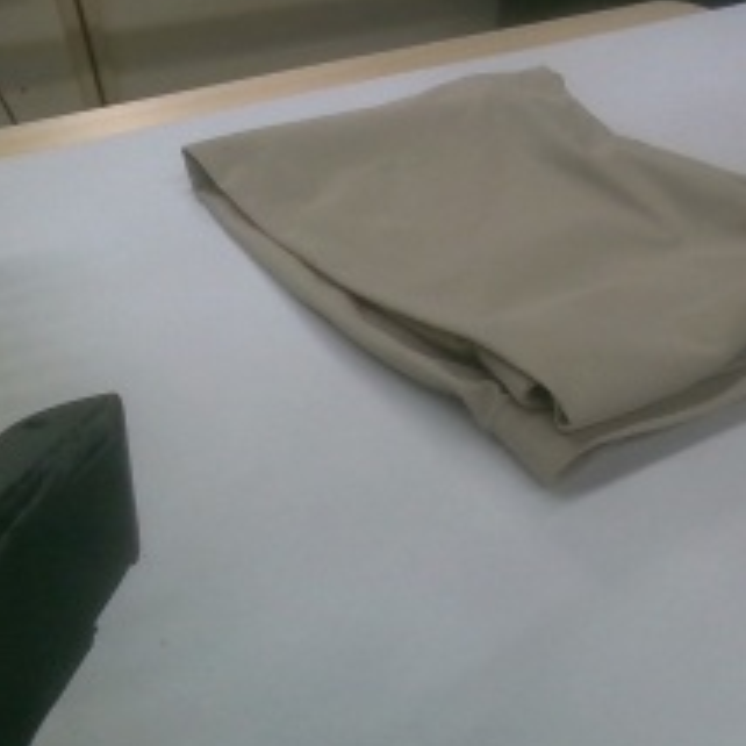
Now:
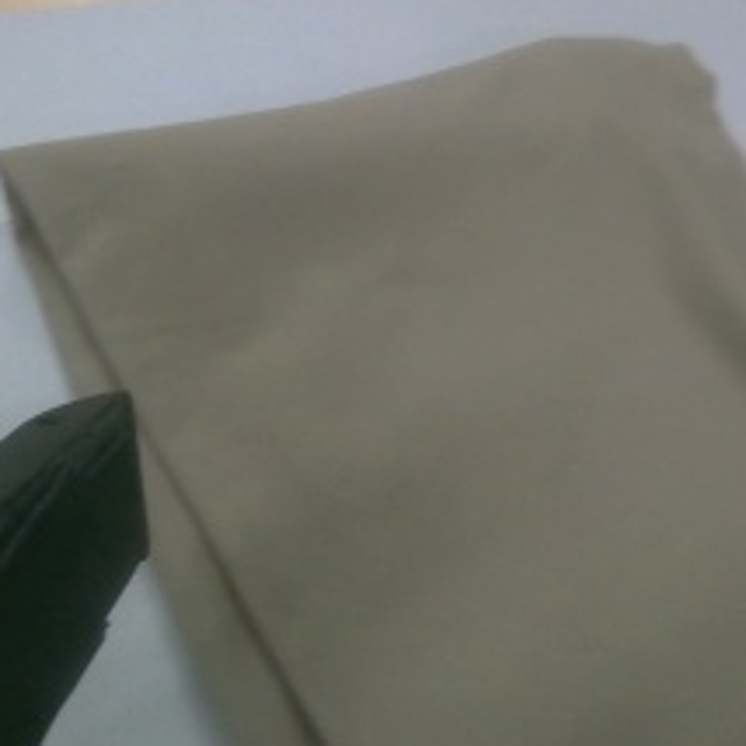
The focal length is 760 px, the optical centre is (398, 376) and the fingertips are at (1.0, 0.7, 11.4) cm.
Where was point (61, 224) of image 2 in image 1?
[219, 169]
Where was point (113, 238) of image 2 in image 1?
[244, 171]
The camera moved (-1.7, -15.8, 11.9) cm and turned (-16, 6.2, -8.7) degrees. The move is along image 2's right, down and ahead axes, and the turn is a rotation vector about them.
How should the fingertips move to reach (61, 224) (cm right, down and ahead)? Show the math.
In image 1: (219, 169)
Lens distortion: small
Without the rotation = (219, 169) rotated by (16, -6.2, 8.7) degrees = (156, -134)
Parallax in y = -134 - 224 = -358 px
Pixels from centre = -134 - 376 = -510 px
Depth = (focal length * move down - pixels from centre * move ahead) / parallax = (760 * (-15.8) - (-510) * 11.9) / (-358) = (-12008 - (-6069)) / (-358) = -5939 / (-358) = 16.6 cm
Right of the camera = (x - centre x) * depth / focal length = (61 - 398) * 16.6 / 760 = -7.4 cm
Down from the camera = (y - centre y) * depth / focal length = (224 - 376) * 16.6 / 760 = -3.3 cm
From the fingertips = (right, down, depth) - fingertips = (-7.4, -3.3, 16.6) - (1.0, 0.7, 11.4) = (-8.4, -4.0, 5.2) cm
Between the fingers? no
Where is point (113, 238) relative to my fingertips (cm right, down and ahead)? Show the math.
In image 1: (244, 171)
Lens distortion: small
Without the rotation = (244, 171) rotated by (16, -6.2, 8.7) degrees = (185, -125)
Parallax in y = -125 - 238 = -363 px
Pixels from centre = -125 - 376 = -501 px
Depth = (focal length * move down - pixels from centre * move ahead) / parallax = (760 * (-15.8) - (-501) * 11.9) / (-363) = (-12008 - (-5961.9)) / (-363) = -6046.1 / (-363) = 16.7 cm
Right of the camera = (x - centre x) * depth / focal length = (113 - 398) * 16.7 / 760 = -6.3 cm
Down from the camera = (y - centre y) * depth / focal length = (238 - 376) * 16.7 / 760 = -3.0 cm
From the fingertips = (right, down, depth) - fingertips = (-6.3, -3.0, 16.7) - (1.0, 0.7, 11.4) = (-7.3, -3.7, 5.3) cm
Between the fingers? no
